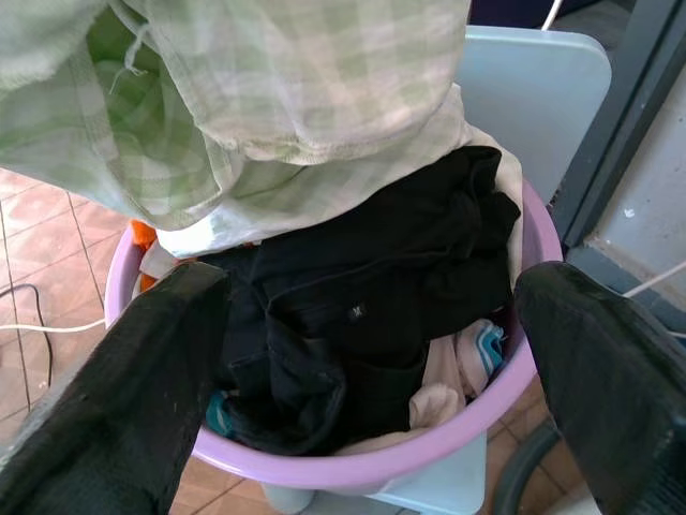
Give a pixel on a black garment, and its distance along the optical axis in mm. (375, 312), 265 millimeters
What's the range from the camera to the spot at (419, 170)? 278 millimeters
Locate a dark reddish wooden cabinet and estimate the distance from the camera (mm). no dark reddish wooden cabinet in this image
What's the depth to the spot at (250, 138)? 172 millimeters
